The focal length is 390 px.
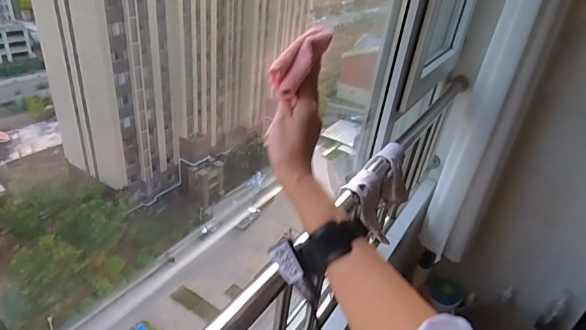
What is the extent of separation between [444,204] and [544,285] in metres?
0.585

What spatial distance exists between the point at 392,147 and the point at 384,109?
0.095 m

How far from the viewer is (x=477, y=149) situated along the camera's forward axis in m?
1.257

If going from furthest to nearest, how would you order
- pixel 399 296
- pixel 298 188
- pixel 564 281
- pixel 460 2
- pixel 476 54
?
1. pixel 564 281
2. pixel 476 54
3. pixel 460 2
4. pixel 298 188
5. pixel 399 296

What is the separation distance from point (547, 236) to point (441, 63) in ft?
2.706

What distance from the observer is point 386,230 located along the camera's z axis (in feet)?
3.740

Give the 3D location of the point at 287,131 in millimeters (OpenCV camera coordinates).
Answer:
(-6, -37, 433)

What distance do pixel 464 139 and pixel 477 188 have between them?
17.8 centimetres

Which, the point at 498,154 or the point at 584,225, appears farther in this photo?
the point at 584,225

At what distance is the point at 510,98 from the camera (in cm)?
116.3

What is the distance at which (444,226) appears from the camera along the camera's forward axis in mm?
1402

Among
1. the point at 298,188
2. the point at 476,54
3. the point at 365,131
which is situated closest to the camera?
the point at 298,188

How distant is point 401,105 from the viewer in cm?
90.7

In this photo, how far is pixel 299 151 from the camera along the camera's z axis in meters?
0.424

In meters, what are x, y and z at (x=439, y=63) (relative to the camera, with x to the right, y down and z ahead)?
(0.503, -0.346, 1.338)

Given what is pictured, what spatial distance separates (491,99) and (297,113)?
0.960 meters

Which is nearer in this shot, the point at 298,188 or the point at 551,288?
the point at 298,188

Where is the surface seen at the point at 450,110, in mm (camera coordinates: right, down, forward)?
(576, -199, 1425)

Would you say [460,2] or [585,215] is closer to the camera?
[460,2]

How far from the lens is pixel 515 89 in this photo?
1.149 metres

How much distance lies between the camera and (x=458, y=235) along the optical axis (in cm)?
137.8

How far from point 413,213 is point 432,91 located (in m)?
0.456

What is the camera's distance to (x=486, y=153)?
1.254 metres
